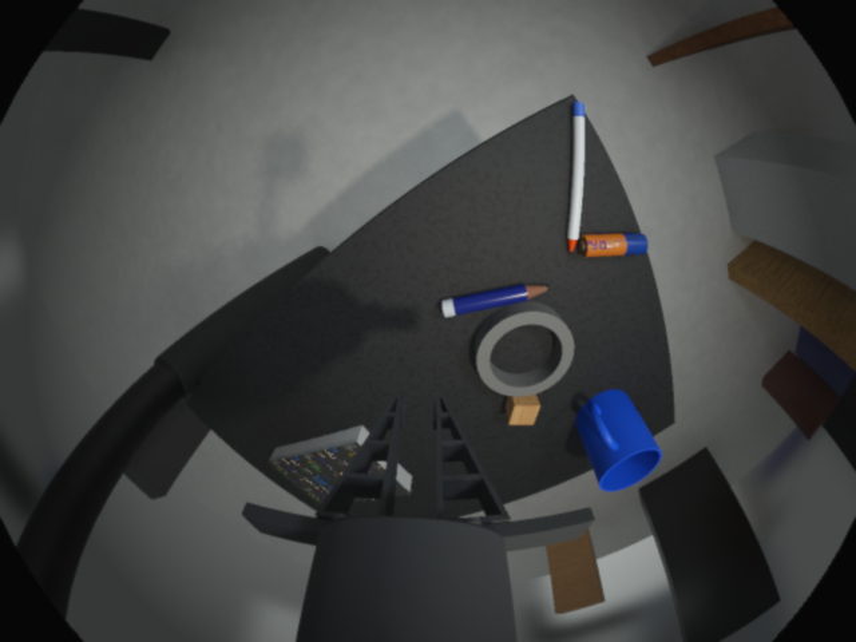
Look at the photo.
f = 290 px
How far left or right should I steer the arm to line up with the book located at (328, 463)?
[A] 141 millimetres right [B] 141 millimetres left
B
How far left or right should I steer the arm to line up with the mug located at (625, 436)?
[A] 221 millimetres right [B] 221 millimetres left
A
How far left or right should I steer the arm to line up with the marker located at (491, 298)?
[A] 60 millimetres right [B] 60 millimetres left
A
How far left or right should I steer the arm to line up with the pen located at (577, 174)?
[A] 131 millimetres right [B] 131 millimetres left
A
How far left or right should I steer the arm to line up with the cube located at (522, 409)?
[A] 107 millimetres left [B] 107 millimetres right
B
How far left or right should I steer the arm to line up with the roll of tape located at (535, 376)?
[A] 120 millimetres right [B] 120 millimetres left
A
